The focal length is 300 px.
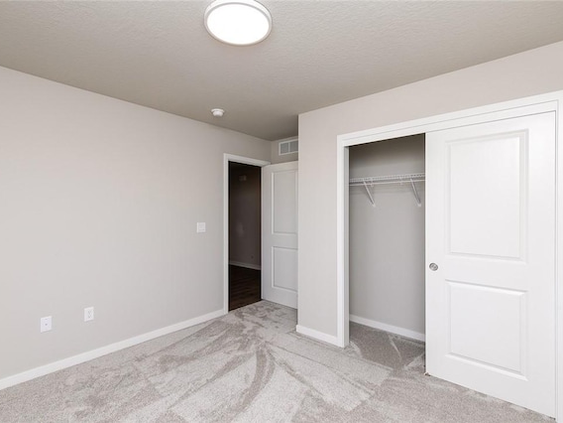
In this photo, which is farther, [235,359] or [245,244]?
[245,244]

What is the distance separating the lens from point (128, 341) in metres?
2.96

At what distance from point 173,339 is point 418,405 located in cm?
230

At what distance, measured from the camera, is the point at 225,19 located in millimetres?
1633

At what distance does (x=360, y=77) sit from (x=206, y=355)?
2760mm

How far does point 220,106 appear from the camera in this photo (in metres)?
3.08

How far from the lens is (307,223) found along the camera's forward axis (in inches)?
131

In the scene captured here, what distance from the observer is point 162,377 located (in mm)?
2382

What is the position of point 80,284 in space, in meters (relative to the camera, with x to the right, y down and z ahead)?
(-1.79, 0.65, 2.65)

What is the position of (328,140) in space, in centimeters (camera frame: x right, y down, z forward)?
(48, -72, 312)

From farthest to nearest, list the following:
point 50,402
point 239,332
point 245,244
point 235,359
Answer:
1. point 245,244
2. point 239,332
3. point 235,359
4. point 50,402

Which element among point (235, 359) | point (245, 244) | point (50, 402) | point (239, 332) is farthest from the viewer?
point (245, 244)

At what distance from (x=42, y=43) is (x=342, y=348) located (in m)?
3.40

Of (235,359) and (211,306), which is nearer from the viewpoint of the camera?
(235,359)

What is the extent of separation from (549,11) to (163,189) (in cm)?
327

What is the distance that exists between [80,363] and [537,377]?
11.5 ft

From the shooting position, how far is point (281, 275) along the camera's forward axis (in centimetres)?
437

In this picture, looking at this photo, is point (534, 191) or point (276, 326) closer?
point (534, 191)

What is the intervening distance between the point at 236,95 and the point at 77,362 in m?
2.76

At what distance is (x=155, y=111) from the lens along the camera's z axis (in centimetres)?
320

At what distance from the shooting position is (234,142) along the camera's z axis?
4057mm

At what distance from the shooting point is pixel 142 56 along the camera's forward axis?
2.07m

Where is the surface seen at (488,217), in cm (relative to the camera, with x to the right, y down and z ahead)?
(150, 5, 227)
